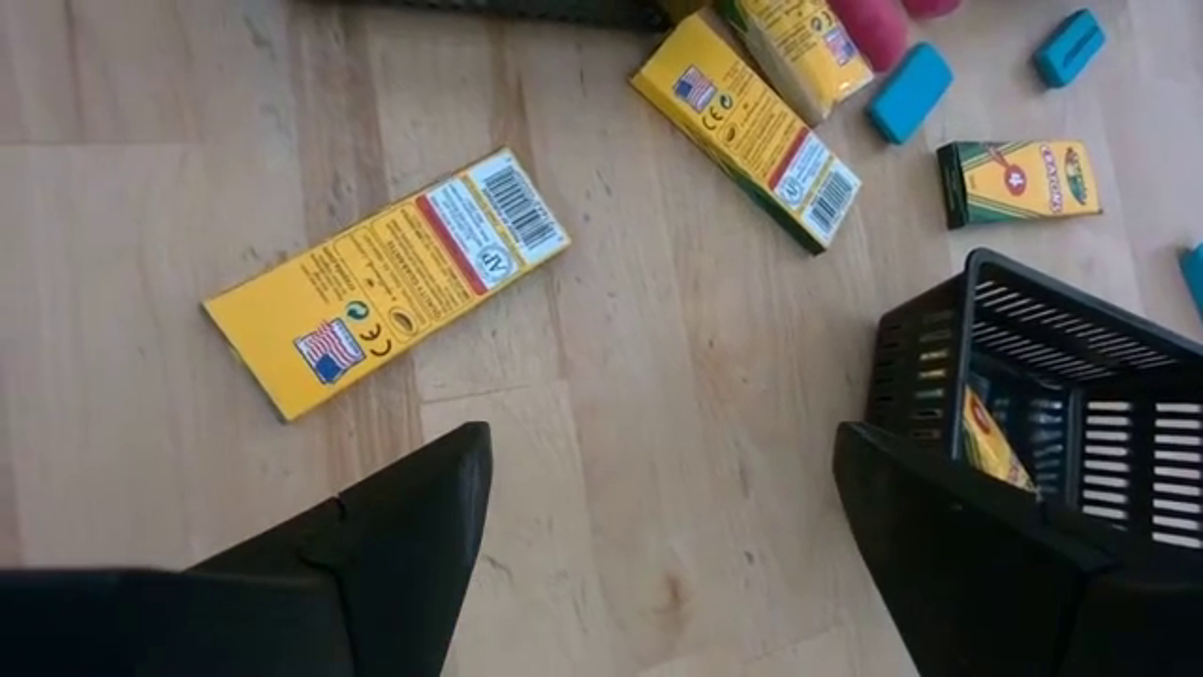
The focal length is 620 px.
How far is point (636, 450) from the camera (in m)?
0.209
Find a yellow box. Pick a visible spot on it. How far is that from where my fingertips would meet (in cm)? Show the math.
Where the fingertips would meet: pixel (668, 445), depth: about 10.9 cm
Yellow box: pixel (384, 283), depth: about 17.3 cm
Ahead = object depth - fingertip depth = 17.3 - 10.9 = 6.4 cm
Right of the fingertips: about -7.4 cm
Down from the fingertips: about -3.5 cm
Straight-line distance = sqrt(ahead^2 + right^2 + down^2) = sqrt(6.4^2 + (-7.4)^2 + (-3.5)^2) = 10.4 cm
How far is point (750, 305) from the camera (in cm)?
23.5
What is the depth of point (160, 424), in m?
0.155
